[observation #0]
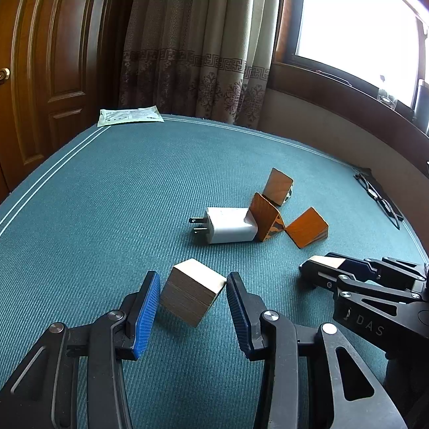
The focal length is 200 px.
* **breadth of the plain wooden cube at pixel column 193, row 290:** 30 mm.
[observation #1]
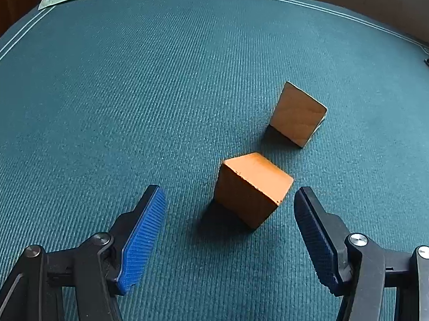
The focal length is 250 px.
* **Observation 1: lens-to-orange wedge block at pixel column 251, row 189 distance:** 104 mm.
